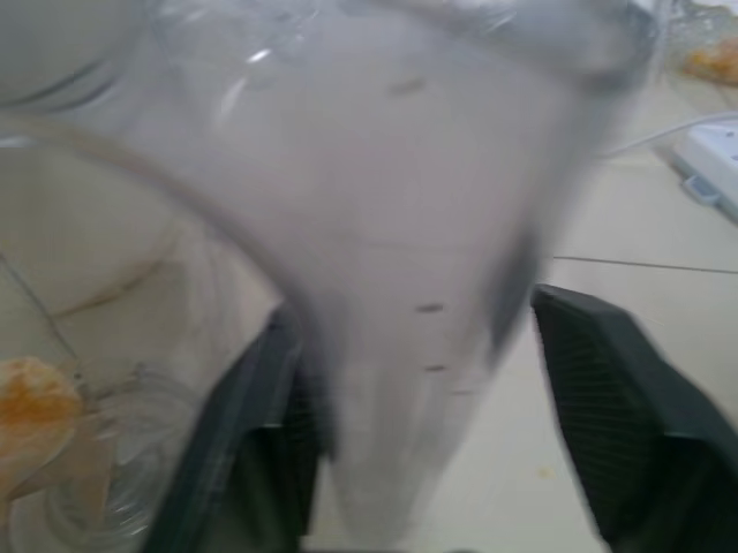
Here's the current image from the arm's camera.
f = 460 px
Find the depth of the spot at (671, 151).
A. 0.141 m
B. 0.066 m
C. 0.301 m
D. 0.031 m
C. 0.301 m
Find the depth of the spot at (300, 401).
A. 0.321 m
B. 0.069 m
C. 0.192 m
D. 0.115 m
B. 0.069 m
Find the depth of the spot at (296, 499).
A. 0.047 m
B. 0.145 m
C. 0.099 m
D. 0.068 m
D. 0.068 m
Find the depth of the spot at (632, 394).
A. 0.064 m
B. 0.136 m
A. 0.064 m
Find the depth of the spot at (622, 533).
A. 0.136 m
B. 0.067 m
B. 0.067 m
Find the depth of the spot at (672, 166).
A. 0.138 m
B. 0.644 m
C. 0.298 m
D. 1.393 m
C. 0.298 m
